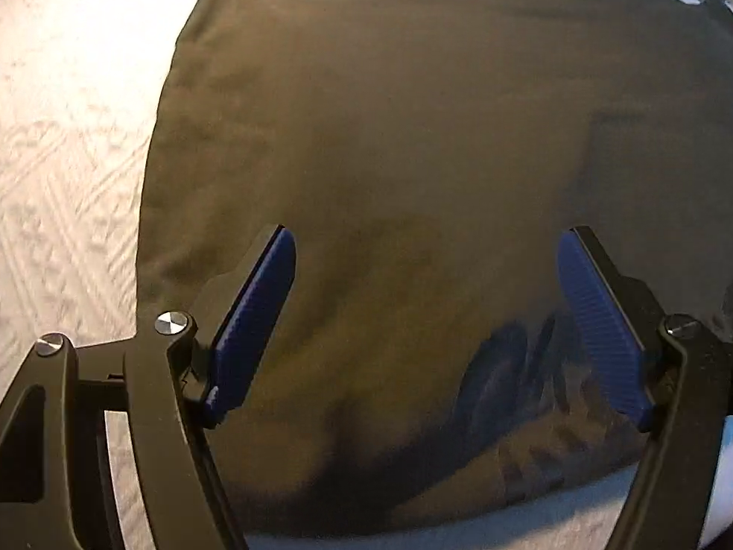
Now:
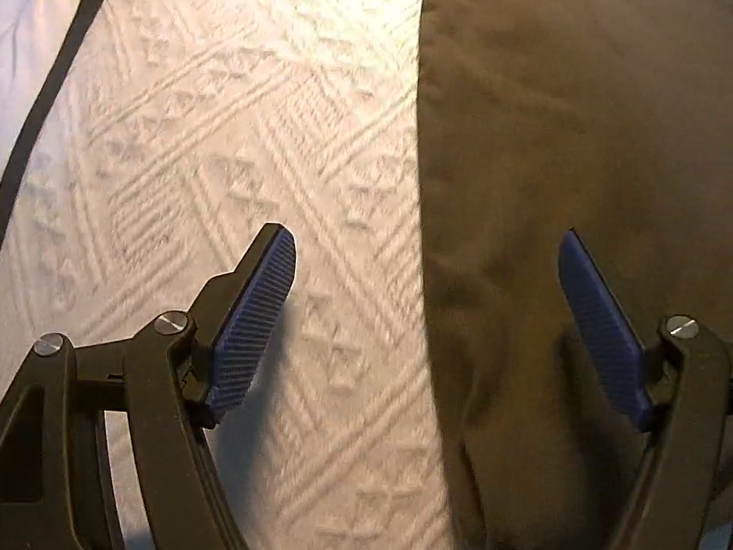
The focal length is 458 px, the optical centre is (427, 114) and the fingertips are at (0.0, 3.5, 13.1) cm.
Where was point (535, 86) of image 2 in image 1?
[249, 122]
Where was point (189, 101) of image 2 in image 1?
[0, 167]
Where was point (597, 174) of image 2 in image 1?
[287, 191]
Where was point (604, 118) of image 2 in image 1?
[315, 140]
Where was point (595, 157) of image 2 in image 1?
[293, 176]
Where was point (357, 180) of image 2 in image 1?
[100, 214]
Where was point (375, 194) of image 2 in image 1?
[110, 222]
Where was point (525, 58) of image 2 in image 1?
[240, 97]
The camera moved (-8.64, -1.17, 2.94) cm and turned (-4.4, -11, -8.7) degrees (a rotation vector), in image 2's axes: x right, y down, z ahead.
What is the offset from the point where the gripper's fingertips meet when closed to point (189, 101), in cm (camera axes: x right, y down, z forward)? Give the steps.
In image 1: (0, 167)
Lens distortion: too large to triangulate
Depth: about 15.6 cm
Right of the camera: about -9.0 cm
Down from the camera: about -0.5 cm
From the fingertips = (right, down, depth) - fingertips = (-9.0, -0.5, 15.6) - (0.0, 3.5, 13.1) = (-9.0, -4.0, 2.5) cm
Would the fingertips close on that exact spot? no
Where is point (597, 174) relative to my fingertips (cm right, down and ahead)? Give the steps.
In image 1: (287, 191)
Lens distortion: too large to triangulate
Depth: about 15.7 cm
Right of the camera: about 6.2 cm
Down from the camera: about 2.1 cm
From the fingertips = (right, down, depth) - fingertips = (6.2, 2.1, 15.7) - (0.0, 3.5, 13.1) = (6.2, -1.4, 2.6) cm
Would the fingertips close on that exact spot? no
